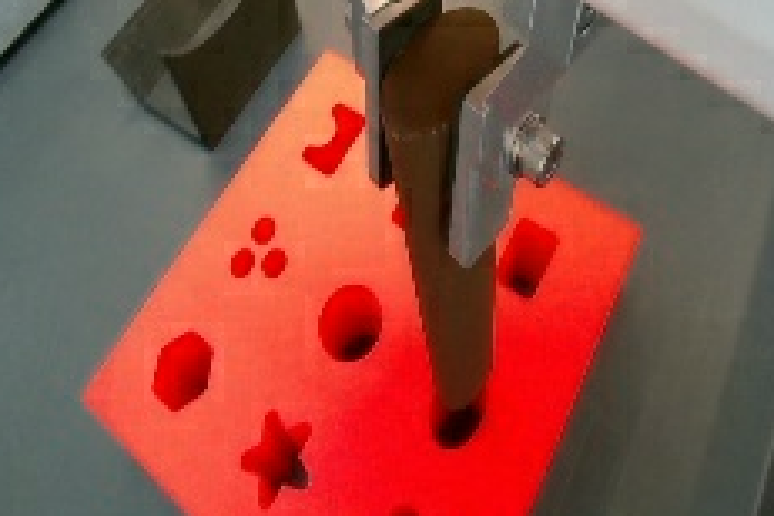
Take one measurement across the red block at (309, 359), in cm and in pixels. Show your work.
True span: about 22.7 cm
Opposite edges: (165, 279), (537, 486)
Span in the image = sqrt((537 - 165)^2 + (486 - 279)^2) = 426 px
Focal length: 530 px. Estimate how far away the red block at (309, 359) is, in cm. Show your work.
Depth = focal length * true span / span in the image = 530 * 22.7 / 426 = 28.2 cm
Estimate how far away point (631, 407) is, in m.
0.307
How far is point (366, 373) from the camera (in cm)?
27.8
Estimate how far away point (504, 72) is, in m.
0.110
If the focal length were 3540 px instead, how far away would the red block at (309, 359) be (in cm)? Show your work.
Depth = focal length * true span / span in the image = 3540 * 22.7 / 426 = 188.6 cm
